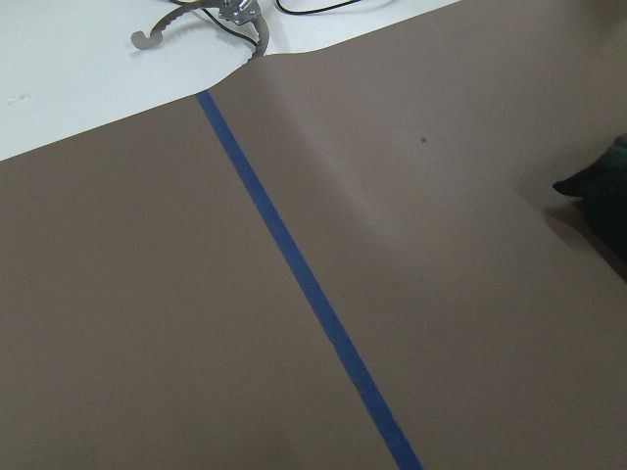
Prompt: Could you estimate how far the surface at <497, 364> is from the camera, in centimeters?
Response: 23.9 centimeters.

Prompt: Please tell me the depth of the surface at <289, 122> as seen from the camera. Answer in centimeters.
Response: 32.5 centimeters.

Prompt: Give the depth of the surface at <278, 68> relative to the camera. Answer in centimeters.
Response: 34.9 centimeters.

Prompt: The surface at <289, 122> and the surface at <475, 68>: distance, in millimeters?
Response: 153 millimeters.

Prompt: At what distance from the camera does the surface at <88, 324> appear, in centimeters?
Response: 25.2 centimeters.

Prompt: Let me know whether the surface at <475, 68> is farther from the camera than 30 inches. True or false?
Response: False.

